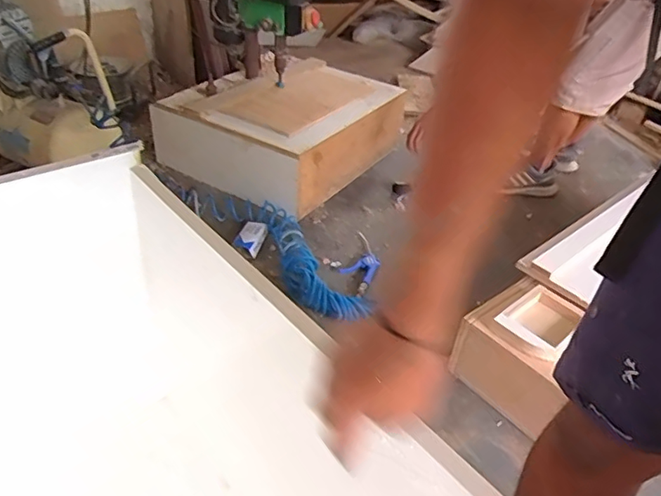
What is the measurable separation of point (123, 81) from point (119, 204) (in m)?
1.482

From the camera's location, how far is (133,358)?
890mm

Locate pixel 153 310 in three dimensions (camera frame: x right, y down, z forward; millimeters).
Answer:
(-303, 106, 903)

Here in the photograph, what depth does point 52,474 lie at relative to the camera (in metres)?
0.784

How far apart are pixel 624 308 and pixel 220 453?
0.734 m

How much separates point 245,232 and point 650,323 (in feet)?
3.806

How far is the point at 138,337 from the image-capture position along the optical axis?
0.892 m

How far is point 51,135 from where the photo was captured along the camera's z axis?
1.508 m

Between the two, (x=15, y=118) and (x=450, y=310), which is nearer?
(x=450, y=310)

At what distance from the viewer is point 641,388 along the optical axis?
18.35 inches

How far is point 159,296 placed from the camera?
908 mm

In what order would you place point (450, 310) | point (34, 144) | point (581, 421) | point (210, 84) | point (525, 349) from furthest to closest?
point (210, 84) → point (34, 144) → point (450, 310) → point (525, 349) → point (581, 421)

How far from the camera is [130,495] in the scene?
84.6 cm

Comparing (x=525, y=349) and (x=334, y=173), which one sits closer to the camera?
(x=525, y=349)

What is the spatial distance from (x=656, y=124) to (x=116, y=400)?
2.382m

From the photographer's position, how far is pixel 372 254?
1.493 meters

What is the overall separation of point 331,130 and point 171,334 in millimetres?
925

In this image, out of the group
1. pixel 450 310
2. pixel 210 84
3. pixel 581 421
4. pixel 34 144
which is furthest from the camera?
pixel 210 84

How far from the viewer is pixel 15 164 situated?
1697 mm

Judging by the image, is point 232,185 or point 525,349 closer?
point 525,349

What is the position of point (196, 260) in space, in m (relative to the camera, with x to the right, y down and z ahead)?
(-0.244, 0.022, 0.957)

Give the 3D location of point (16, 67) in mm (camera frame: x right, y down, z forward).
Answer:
(-825, -476, 1385)

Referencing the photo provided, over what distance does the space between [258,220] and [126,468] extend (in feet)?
2.699
